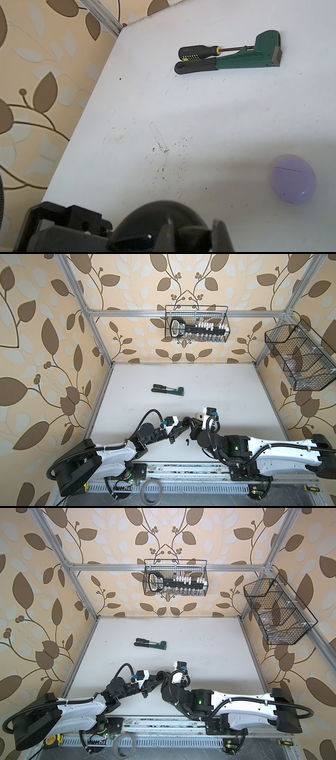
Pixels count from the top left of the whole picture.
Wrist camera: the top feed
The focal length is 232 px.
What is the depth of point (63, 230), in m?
0.138
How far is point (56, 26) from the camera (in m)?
0.694
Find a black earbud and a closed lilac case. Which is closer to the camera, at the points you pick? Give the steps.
Black earbud: at (193, 242), depth ≈ 9.3 cm
Closed lilac case: at (293, 178), depth ≈ 27.7 cm
Comparison: 9.3 < 27.7
Closer to the camera: black earbud
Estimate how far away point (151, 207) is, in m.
0.113
